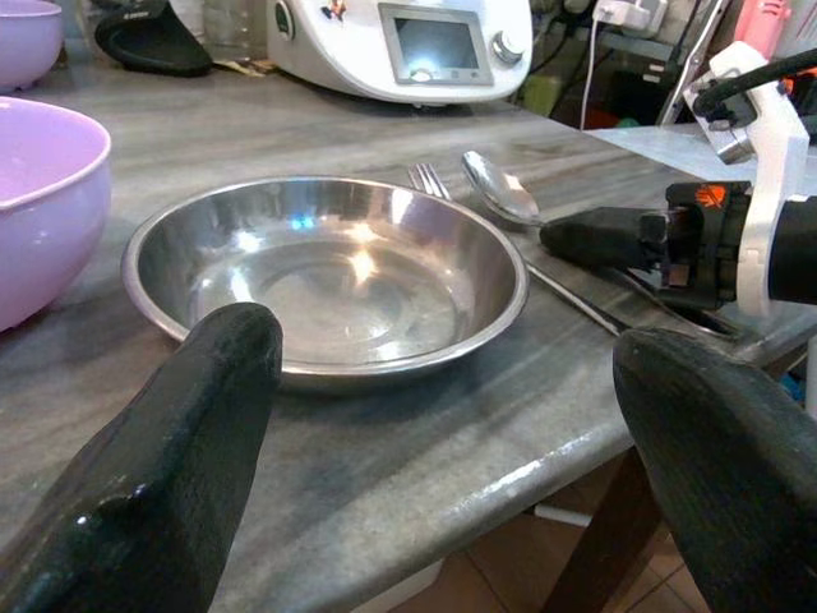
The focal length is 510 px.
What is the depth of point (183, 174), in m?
0.337
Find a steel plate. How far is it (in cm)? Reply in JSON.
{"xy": [332, 275], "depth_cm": 25.2}
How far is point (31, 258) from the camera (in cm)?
16.0
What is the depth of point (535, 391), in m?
0.207
